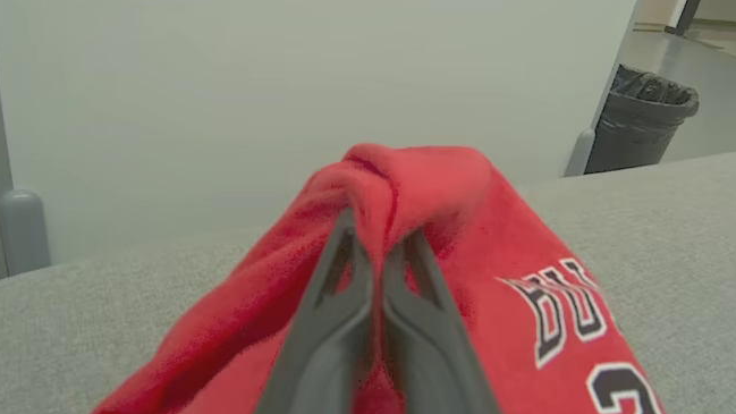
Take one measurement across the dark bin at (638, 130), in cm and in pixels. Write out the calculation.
True size ≈ 15.2 cm
Endpoints: (598, 116), (670, 141)
Size in the image = √((670 - 598)² + (141 - 116)²) = 76 px
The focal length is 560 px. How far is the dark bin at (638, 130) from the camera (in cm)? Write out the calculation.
Depth = focal length × true size / size in the image = 560 × 15.2 / 76 = 112.0 cm
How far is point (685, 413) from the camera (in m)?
0.27
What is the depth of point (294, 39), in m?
0.67
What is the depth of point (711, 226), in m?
0.47
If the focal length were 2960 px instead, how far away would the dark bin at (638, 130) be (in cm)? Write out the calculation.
Depth = focal length × true size / size in the image = 2960 × 15.2 / 76 = 592.0 cm
